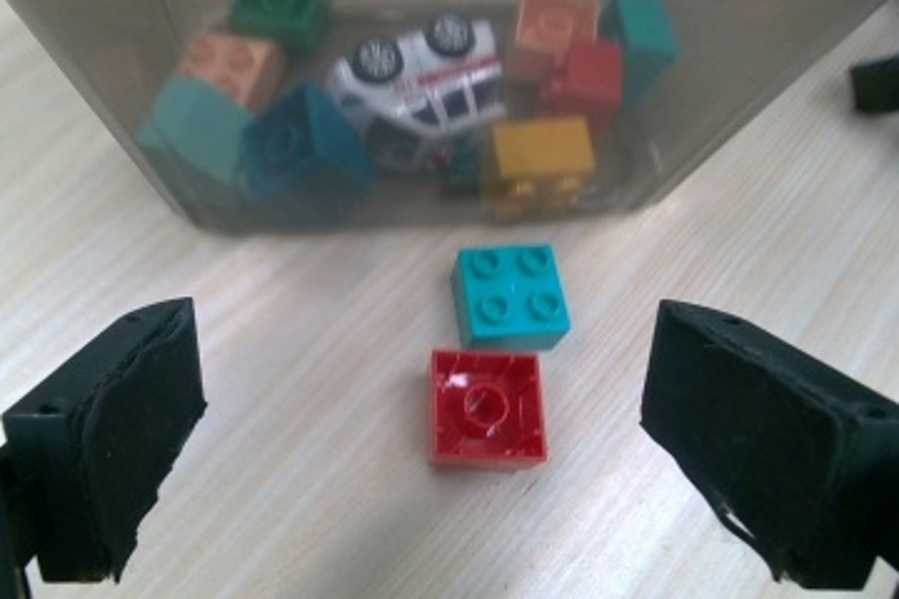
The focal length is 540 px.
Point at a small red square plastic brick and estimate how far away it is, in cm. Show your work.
Position in the image: (488, 408)
Opposite edges: (433, 408), (543, 408)
Size in the image = 543 − 433 = 110 px
Physical size ≈ 3.2 cm
Distance = focal length × physical size / size in the image = 540 × 3.2 / 110 = 15.7 cm
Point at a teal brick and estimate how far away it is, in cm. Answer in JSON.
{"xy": [513, 295], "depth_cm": 17.5}
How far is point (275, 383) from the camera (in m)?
0.18
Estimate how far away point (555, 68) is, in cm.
13.1
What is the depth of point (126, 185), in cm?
21.7
